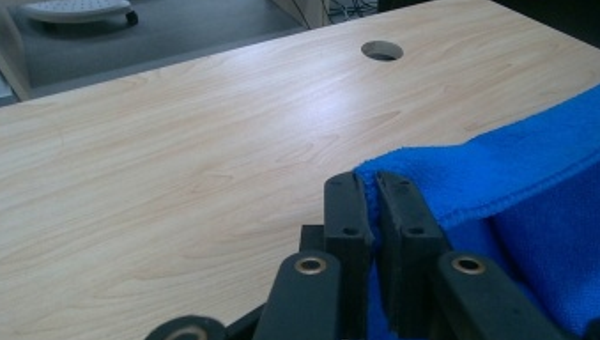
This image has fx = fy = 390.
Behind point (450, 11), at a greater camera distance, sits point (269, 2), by 1430 millimeters.
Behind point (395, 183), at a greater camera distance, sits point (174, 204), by 176 millimeters.
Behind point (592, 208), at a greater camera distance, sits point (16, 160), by 126 millimeters.
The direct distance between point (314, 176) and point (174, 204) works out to 105 millimeters.
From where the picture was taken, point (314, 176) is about 302 millimeters away.
